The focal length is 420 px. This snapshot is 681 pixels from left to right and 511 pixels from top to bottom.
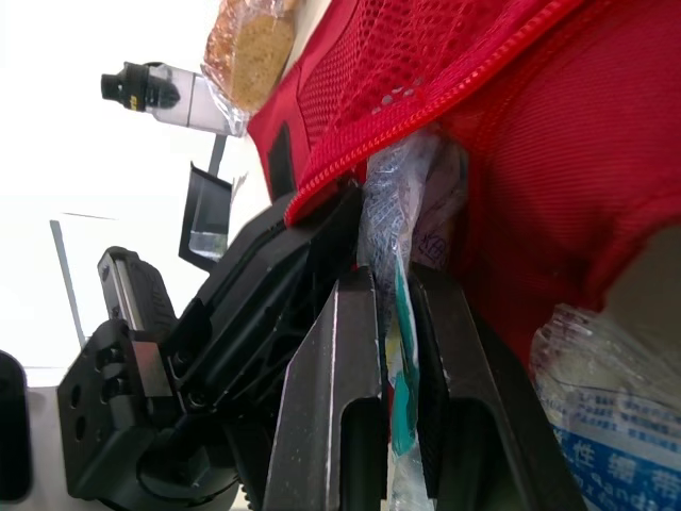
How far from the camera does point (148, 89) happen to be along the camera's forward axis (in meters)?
0.583

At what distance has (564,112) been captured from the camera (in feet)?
0.257

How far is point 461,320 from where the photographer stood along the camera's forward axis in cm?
6.9

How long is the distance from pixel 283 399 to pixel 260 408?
6.2 centimetres

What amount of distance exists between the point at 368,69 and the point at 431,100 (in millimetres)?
39

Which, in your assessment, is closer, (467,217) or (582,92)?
(582,92)

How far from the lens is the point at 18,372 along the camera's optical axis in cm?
12.4

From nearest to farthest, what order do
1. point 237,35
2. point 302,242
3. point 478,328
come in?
point 478,328 → point 302,242 → point 237,35

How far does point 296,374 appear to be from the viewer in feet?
0.209

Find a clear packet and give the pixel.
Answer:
[407,191]

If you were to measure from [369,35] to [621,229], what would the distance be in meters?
0.087

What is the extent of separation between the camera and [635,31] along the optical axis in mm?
69

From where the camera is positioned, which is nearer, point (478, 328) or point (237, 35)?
point (478, 328)

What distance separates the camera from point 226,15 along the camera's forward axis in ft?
1.295

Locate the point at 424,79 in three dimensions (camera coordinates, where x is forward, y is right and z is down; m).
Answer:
(0.096, 0.019, -0.041)

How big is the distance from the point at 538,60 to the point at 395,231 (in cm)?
4.3

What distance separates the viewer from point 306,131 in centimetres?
16.3

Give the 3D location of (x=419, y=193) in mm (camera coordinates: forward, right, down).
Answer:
(87, 16, -13)
